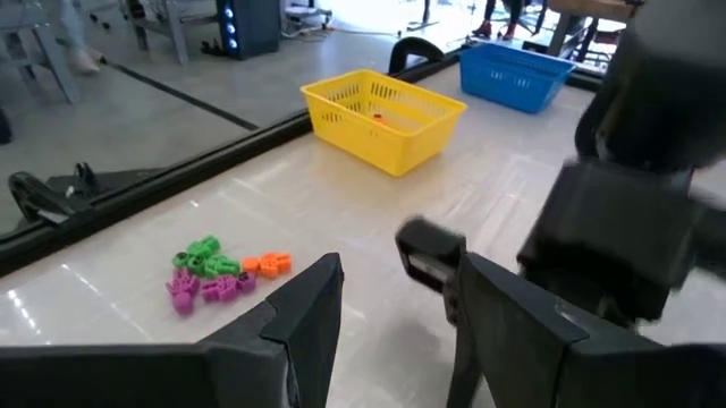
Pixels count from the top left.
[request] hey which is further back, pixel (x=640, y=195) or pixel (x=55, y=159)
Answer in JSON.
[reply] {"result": "pixel (x=55, y=159)"}
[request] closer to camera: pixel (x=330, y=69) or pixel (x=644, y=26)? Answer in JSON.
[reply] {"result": "pixel (x=644, y=26)"}
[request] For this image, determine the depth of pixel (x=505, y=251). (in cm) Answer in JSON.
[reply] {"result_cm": 31.5}
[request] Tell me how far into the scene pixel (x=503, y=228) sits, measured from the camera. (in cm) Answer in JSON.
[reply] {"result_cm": 33.9}
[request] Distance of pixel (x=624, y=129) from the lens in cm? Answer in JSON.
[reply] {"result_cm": 16.1}
